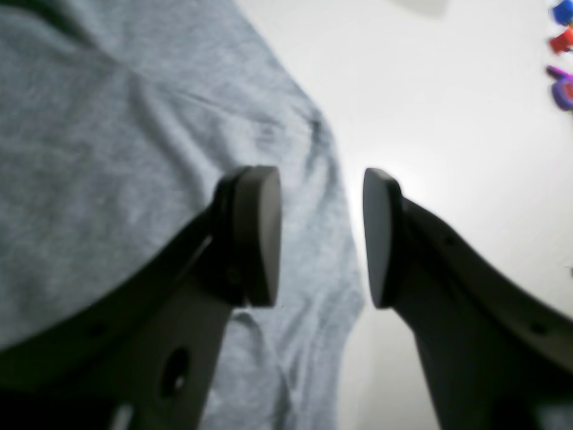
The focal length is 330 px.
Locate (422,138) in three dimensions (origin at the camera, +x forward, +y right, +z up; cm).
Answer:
(35.9, 15.6, 8.7)

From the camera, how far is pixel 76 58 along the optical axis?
9.15 inches

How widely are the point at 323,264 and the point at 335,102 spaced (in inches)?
6.34

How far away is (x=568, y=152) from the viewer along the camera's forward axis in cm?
47.0

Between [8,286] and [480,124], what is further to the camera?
[480,124]

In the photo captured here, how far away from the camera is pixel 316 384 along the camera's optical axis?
252 mm

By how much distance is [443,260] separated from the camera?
69 mm

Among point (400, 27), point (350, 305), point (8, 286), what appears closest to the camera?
point (8, 286)

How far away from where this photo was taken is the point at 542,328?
50 millimetres

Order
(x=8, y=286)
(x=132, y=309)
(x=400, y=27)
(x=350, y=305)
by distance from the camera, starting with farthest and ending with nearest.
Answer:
(x=400, y=27), (x=350, y=305), (x=8, y=286), (x=132, y=309)

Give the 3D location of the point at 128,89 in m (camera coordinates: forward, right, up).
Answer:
(0.241, -0.110, 0.088)

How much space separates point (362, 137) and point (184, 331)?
0.287m

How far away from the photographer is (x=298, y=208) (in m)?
0.272

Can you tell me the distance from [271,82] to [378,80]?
5.31 inches

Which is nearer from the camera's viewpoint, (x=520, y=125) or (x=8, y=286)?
(x=8, y=286)

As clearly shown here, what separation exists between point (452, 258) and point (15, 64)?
27.3 cm

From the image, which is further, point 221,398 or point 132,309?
point 221,398

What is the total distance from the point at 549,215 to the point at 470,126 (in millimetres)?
171

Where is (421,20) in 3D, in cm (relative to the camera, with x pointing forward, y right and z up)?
(41.1, 17.8, 25.6)

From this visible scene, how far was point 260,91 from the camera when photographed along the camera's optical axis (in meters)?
0.284

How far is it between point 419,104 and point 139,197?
0.314 metres

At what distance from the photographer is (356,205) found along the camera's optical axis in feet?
0.980

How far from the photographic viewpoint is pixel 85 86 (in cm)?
23.2
